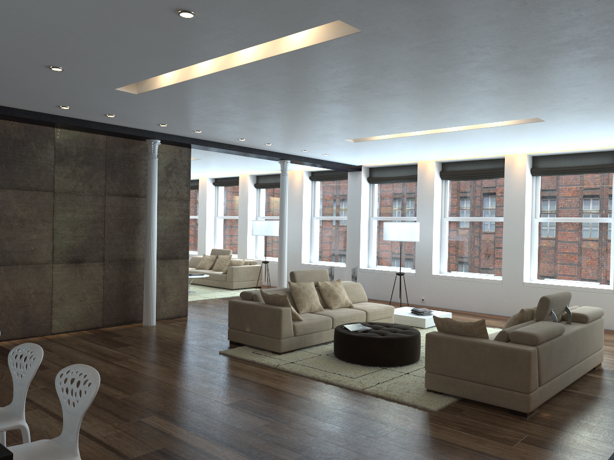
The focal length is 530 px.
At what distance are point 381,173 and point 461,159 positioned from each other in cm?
206

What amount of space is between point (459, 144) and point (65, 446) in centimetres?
743

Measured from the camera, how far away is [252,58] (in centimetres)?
455

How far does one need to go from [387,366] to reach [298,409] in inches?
68.1

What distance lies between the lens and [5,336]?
6998 millimetres

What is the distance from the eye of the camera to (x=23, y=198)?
7.12 meters

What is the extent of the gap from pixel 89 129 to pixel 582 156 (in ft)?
26.5

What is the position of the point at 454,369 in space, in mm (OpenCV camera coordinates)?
(1373, 1306, 4959)

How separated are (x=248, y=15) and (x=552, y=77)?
2.90m

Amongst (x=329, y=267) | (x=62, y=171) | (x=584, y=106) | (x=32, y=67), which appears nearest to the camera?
(x=32, y=67)

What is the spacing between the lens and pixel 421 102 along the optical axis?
5855 mm

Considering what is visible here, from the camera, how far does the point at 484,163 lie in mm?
10486

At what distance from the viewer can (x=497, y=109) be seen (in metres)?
6.12

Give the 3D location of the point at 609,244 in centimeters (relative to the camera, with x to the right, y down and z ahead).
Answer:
(515, 24, 906)

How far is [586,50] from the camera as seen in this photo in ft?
13.4

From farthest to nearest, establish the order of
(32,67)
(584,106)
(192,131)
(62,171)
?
(192,131), (62,171), (584,106), (32,67)

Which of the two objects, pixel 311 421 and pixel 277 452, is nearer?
pixel 277 452

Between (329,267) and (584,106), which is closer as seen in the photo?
(584,106)

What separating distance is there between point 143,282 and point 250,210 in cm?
650

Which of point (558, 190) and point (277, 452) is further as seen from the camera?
point (558, 190)

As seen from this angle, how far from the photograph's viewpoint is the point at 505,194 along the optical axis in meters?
9.92

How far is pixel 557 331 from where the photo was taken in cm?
505

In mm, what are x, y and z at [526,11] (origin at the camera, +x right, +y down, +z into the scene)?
(1392, -1392, 3376)
